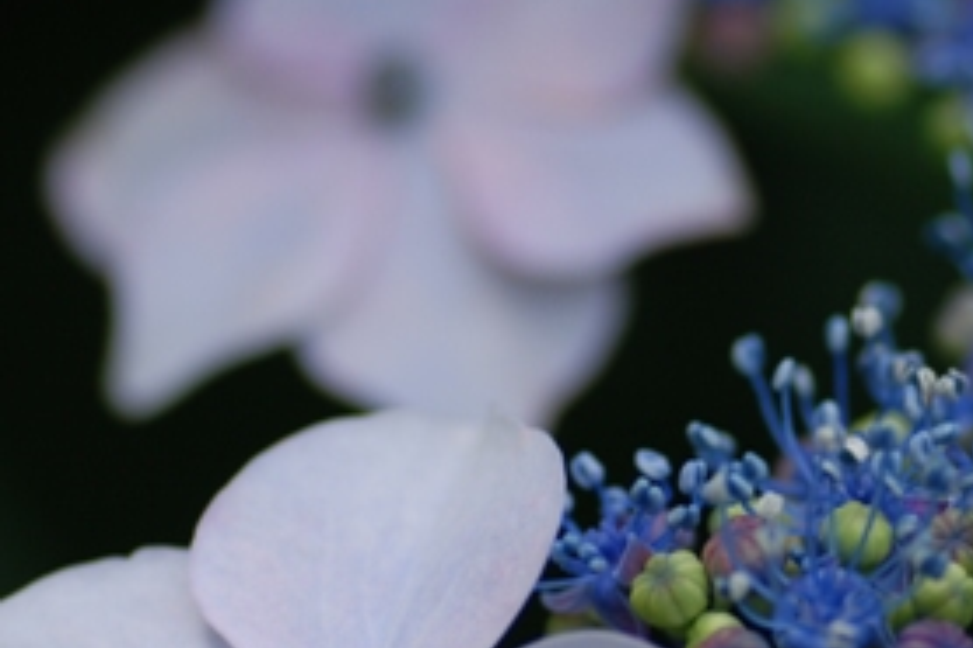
> Find the distance between the pale pink sterile floret located at (x=411, y=141) and the camera. I need it in inches. Answer in JSON.
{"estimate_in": 9.1}
